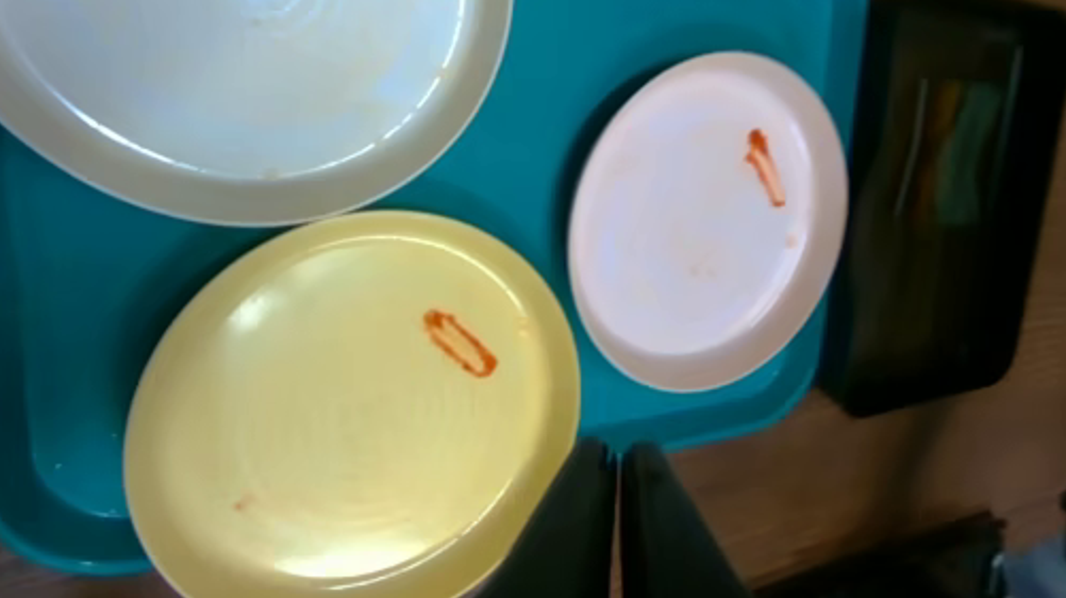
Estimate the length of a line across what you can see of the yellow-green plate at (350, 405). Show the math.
True size ~ 19.1 cm
Opposite edges: (130, 408), (579, 408)
Size in pixels = 579 - 130 = 449 px
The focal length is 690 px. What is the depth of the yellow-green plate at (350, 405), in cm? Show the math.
Depth = focal length * true size / size in pixels = 690 * 19.1 / 449 = 29.4 cm
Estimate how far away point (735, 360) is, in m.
0.416
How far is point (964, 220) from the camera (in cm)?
50.8
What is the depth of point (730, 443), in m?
0.445
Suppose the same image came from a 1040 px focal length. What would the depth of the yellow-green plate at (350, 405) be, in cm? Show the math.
Depth = focal length * true size / size in pixels = 1040 * 19.1 / 449 = 44.2 cm
